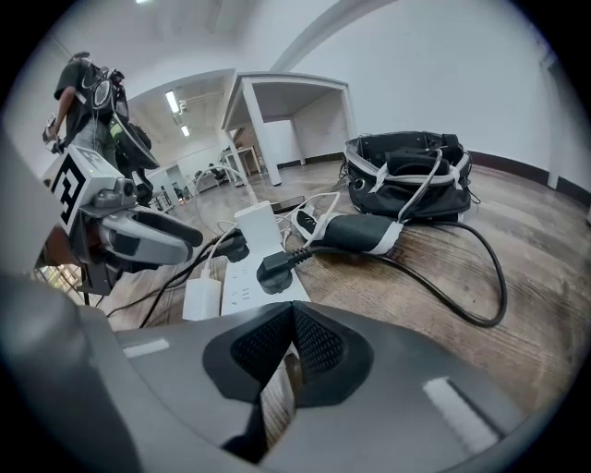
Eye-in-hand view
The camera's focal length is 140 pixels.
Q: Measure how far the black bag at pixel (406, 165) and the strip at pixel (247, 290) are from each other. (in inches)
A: Roughly 11.7 in.
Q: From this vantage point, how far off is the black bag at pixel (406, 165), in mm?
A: The black bag at pixel (406, 165) sits about 180 mm away.
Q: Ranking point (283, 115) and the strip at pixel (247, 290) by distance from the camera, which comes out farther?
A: That's point (283, 115).
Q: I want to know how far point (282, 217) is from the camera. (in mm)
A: Close to 357 mm.
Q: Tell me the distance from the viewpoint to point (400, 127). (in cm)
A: It's about 78.8 cm away.
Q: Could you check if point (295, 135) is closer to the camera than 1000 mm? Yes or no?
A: no
